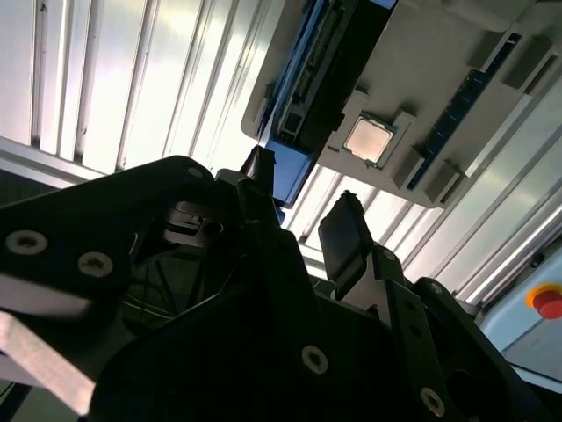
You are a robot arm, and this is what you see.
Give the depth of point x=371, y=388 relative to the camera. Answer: 7.1 centimeters
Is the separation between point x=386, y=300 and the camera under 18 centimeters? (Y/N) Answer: Y
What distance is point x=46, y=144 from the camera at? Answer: 33.0 centimeters
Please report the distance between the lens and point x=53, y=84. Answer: 30.2 centimeters
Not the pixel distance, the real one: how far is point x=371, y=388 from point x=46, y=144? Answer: 36.8 centimeters
